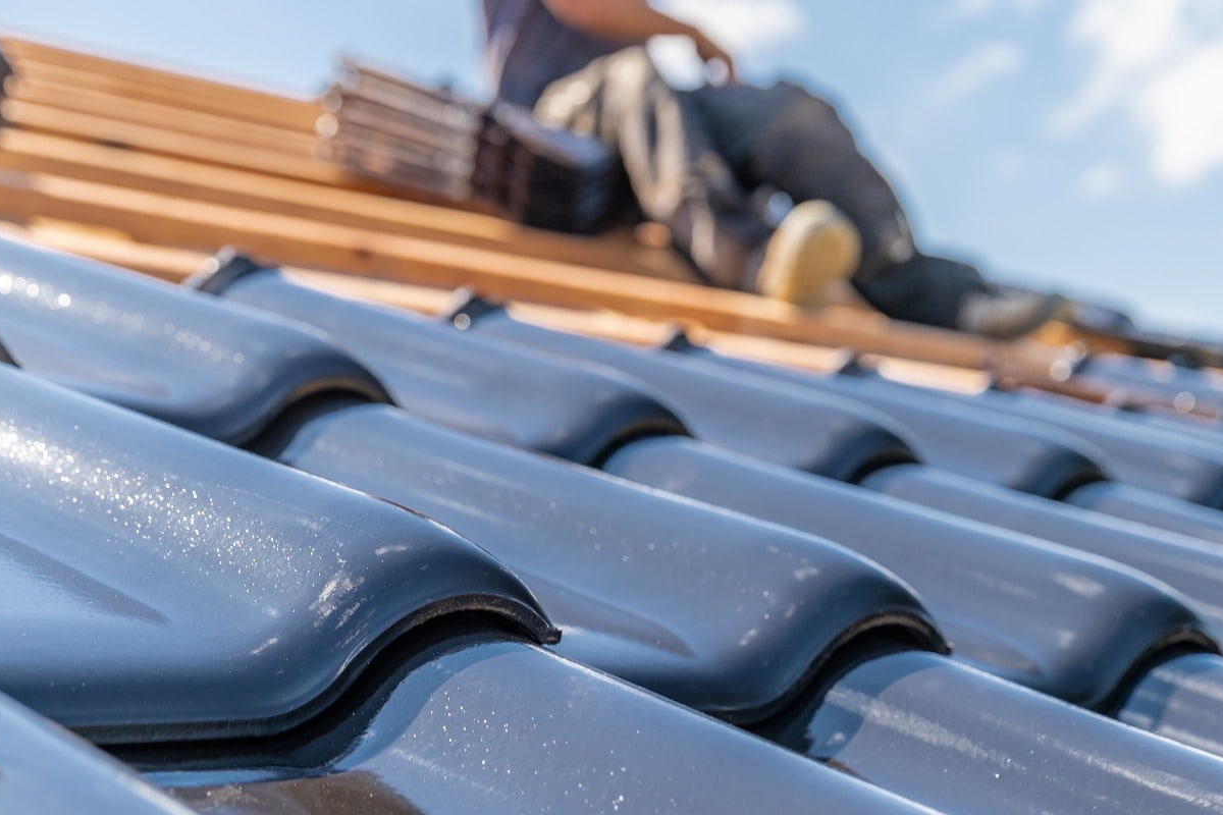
Tell me whether the dark work trousers is closer to the camera than the gray ceramic roof tile at (122,331).
no
Say the depth of pixel (243,674). [feet] Answer in a sentence.
The camera is separated from pixel (243,674) by 3.9 feet.
How far is it from the gray ceramic roof tile at (122,331) over to the stacked tile bundle at (473,151) in feet? Answer in a sentence.
The segment joining the gray ceramic roof tile at (122,331) and the stacked tile bundle at (473,151) has a length of 6.1 feet.
the depth at the stacked tile bundle at (473,151) in feet? Answer in a sentence.
The camera is separated from the stacked tile bundle at (473,151) by 11.0 feet.
what's the real distance the dark work trousers at (745,157) to pixel (1079,665)
[feet] Answer in a sentence.
In the real scene, the dark work trousers at (745,157) and pixel (1079,665) are separated by 6.7 feet, point to point.
Pixel (704,189) closer than pixel (1079,665)?
no
